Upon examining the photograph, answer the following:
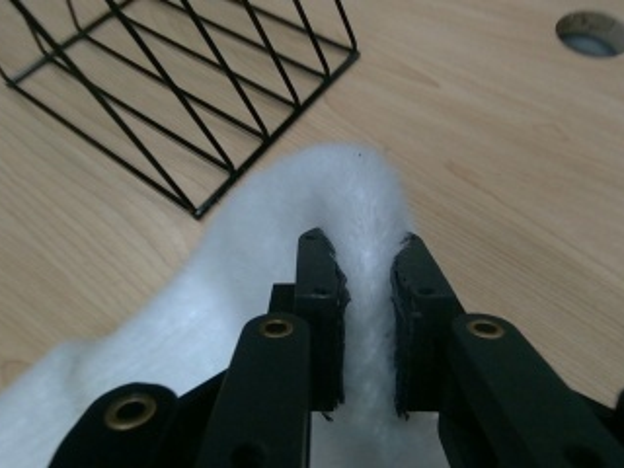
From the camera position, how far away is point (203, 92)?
11.19 inches

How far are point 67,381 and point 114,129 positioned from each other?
0.159 metres

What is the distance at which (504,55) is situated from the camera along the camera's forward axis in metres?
0.281

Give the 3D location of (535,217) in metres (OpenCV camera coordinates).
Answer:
(0.120, -0.009, 0.223)

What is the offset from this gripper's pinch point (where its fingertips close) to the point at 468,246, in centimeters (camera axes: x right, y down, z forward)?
(7.1, 0.0, 10.7)

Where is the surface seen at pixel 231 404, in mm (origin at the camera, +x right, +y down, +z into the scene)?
(-10, 22, 54)

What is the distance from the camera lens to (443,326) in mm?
77

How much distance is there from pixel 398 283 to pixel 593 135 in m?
0.228

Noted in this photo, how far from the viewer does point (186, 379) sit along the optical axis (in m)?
0.189

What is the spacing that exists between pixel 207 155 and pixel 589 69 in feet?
0.824

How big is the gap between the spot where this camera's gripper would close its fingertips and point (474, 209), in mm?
141

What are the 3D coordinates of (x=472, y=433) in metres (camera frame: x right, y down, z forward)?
(0.025, 0.031, 0.064)

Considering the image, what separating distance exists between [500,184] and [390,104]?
8.4cm

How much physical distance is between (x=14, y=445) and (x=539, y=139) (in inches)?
11.97

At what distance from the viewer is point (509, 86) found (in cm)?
26.8

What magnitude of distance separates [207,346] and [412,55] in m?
0.228

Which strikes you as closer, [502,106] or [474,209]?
[474,209]

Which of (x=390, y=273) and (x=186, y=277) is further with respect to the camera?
(x=186, y=277)

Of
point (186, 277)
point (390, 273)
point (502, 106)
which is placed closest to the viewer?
point (390, 273)

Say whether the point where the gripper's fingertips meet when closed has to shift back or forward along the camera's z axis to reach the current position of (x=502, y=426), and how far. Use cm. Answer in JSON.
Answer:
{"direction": "back", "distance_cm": 6.0}

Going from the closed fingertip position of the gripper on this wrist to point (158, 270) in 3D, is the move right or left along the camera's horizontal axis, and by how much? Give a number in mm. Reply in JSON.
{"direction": "left", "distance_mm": 92}

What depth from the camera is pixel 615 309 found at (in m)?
0.198

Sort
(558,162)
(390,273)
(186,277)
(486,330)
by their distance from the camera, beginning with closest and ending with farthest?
(486,330) < (390,273) < (186,277) < (558,162)

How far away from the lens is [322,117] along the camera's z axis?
0.266 m

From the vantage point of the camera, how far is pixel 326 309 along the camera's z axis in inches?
3.09

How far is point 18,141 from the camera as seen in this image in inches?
10.90

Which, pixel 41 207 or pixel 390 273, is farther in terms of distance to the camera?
pixel 41 207
